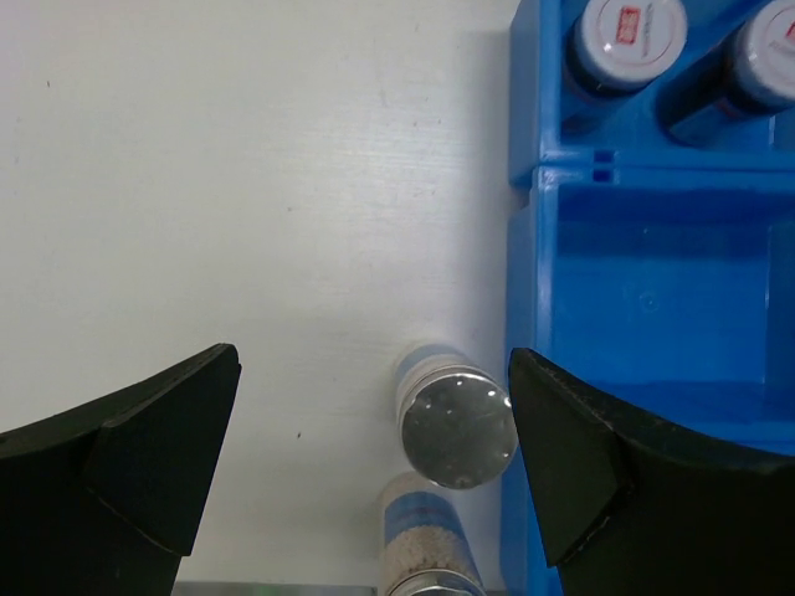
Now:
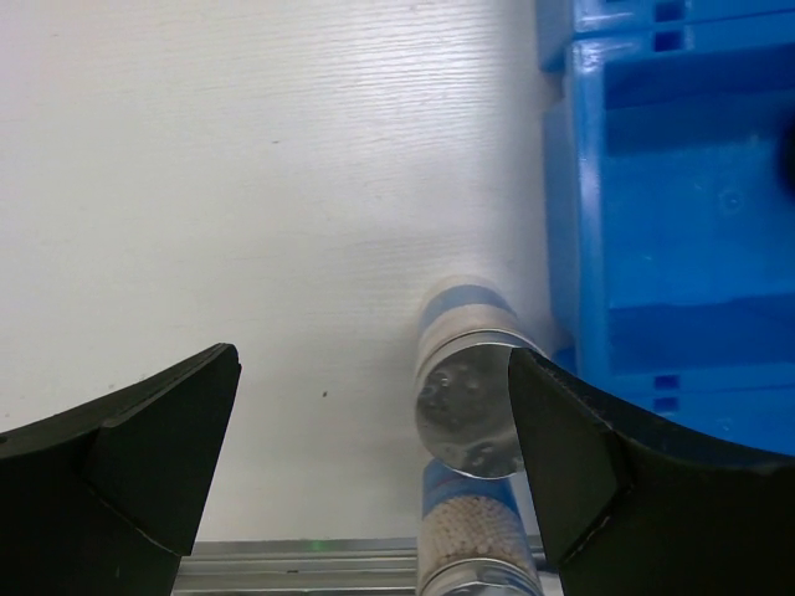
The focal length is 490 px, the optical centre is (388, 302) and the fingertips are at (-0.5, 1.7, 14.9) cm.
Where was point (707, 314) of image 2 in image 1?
[630, 391]
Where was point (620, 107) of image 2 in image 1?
[569, 220]
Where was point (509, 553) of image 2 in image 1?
[464, 570]
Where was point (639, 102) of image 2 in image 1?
[582, 218]
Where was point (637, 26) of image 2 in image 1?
[582, 163]
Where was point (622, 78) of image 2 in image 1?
[571, 198]
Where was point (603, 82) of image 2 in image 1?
[557, 198]
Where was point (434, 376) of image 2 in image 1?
[419, 400]
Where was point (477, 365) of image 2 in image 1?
[454, 393]
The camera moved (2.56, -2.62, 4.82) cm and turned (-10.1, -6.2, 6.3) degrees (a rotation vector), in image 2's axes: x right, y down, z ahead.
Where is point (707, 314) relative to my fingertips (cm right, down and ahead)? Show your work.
In image 1: (630, 391)
Lens distortion: small
Corrected for the turn = (630, 391) rotated by (10.1, 6.2, -6.3) degrees = (701, 275)
Shift in y = 275 - 314 = -39 px
Pixels from centre = 275 - 302 = -27 px
Depth = (focal length * move down - pixels from centre * move ahead) / shift = (490 * (-2.62) - (-27) * 4.82) / (-39) = (-1283.8 - (-130.14)) / (-39) = -1153.66 / (-39) = 29.6 cm
Right of the camera: about 19.6 cm
Down from the camera: about 0.7 cm
Offset = (right, down, depth) - fingertips = (19.6, 0.7, 29.6) - (-0.5, 1.7, 14.9) = (20.1, -1.0, 14.7) cm
Would the fingertips close on that exact spot? no
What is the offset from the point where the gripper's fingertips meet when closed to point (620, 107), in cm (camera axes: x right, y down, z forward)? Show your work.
In image 1: (569, 220)
Lens distortion: small, but the shift is too small to rely on once the turn is undone
Estimated depth: about 28.5 cm
Right of the camera: about 13.7 cm
Down from the camera: about -11.5 cm
Offset = (right, down, depth) - fingertips = (13.7, -11.5, 28.5) - (-0.5, 1.7, 14.9) = (14.2, -13.2, 13.6) cm
Would the fingertips close on that exact spot? no
